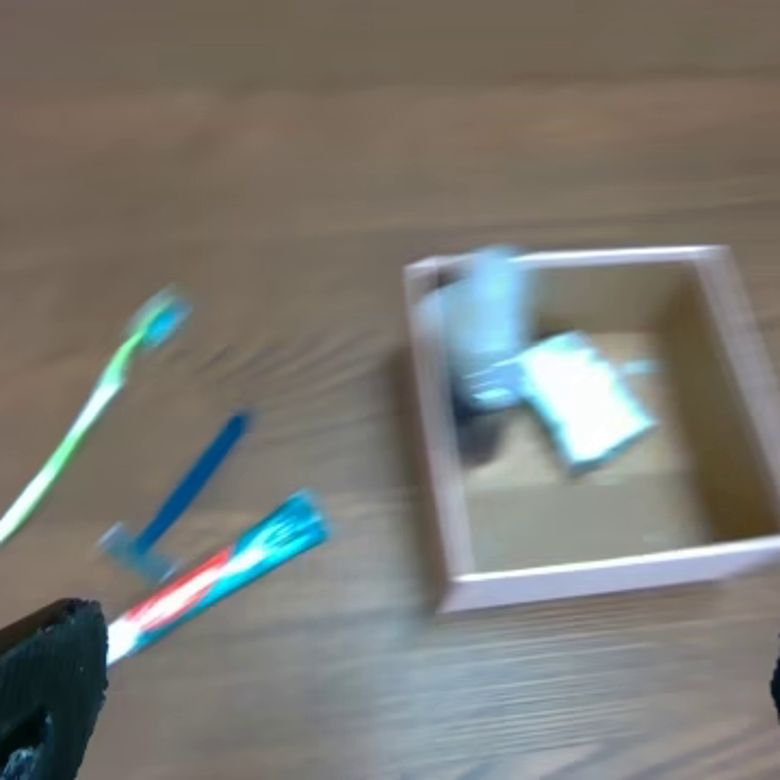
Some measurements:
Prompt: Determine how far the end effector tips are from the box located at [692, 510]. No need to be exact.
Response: Roughly 41 cm

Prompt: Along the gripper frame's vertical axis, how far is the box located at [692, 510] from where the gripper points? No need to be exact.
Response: Down by 20 cm

